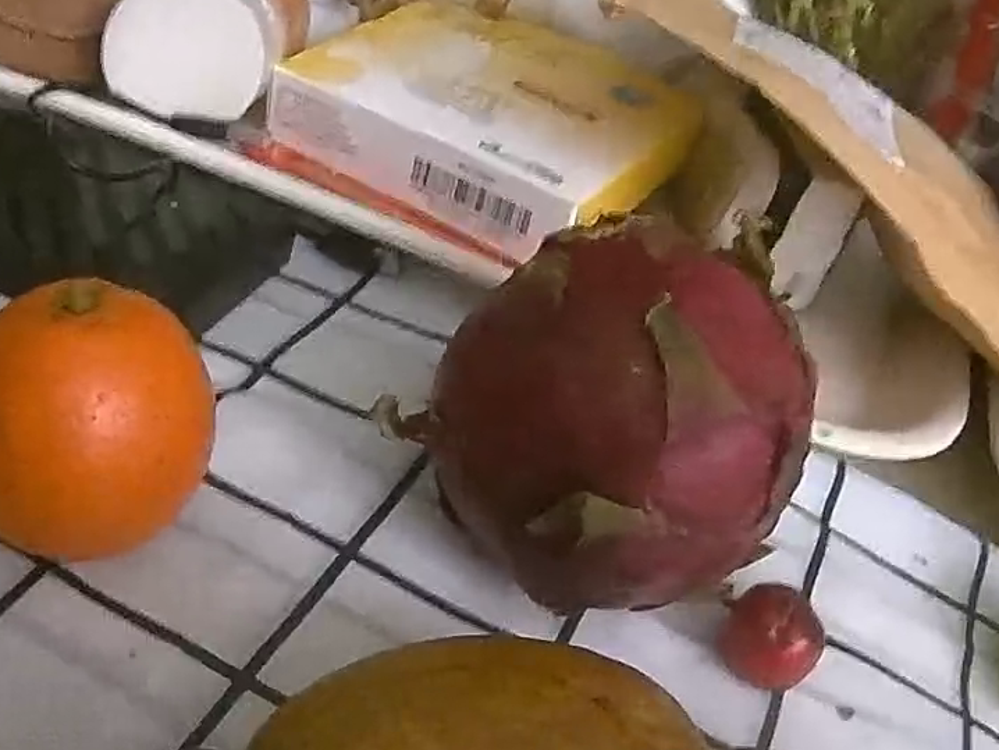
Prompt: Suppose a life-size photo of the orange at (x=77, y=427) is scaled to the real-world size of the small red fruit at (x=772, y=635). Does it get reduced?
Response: yes

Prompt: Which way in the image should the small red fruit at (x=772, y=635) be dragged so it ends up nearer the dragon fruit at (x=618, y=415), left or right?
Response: left

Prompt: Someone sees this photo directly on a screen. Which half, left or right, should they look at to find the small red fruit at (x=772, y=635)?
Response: right

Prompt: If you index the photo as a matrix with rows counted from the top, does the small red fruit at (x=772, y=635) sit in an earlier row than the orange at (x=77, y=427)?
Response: no

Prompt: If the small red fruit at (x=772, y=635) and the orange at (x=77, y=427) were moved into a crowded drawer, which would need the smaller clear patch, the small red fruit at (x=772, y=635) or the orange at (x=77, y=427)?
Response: the small red fruit

